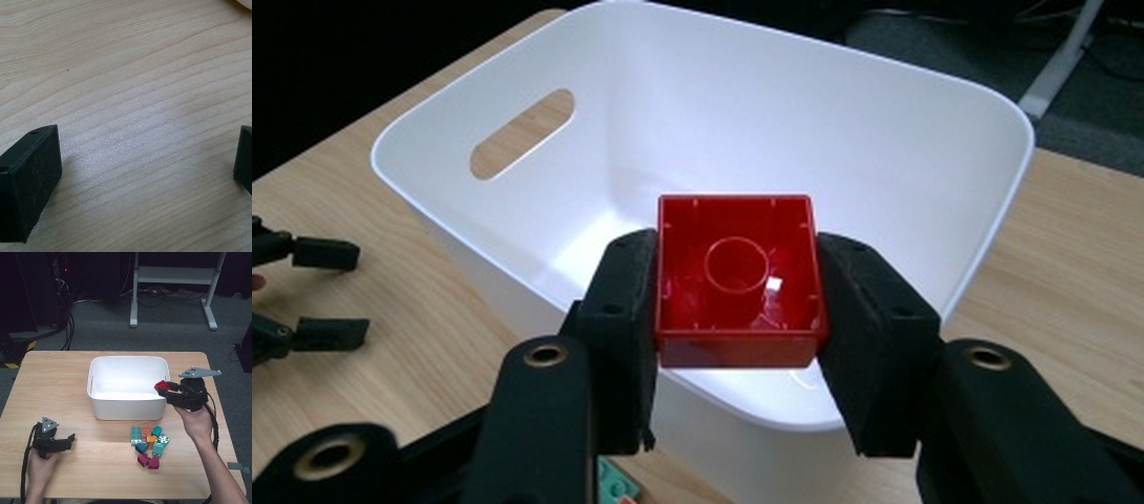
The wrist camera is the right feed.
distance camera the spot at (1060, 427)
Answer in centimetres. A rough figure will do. 6 cm.
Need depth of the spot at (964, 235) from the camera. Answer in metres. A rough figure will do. 0.25 m.
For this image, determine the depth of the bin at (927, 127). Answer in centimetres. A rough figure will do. 24 cm.
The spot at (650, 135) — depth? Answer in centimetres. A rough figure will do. 37 cm.
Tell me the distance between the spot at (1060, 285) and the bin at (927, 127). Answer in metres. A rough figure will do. 0.16 m.
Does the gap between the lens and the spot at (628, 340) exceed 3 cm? Yes.
